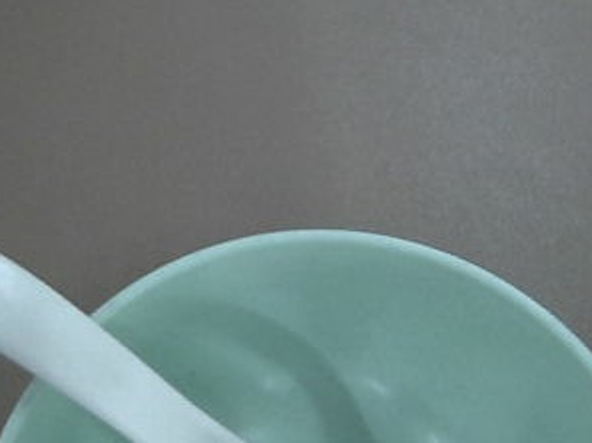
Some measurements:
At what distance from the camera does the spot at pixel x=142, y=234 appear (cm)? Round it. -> 27 centimeters
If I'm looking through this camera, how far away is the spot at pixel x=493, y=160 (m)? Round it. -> 0.28 meters
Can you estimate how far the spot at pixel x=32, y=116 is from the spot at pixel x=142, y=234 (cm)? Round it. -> 6 centimeters
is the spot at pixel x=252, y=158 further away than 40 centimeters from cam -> no
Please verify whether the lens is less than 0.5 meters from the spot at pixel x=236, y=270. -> yes
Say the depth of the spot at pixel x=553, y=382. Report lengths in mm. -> 194 millimeters
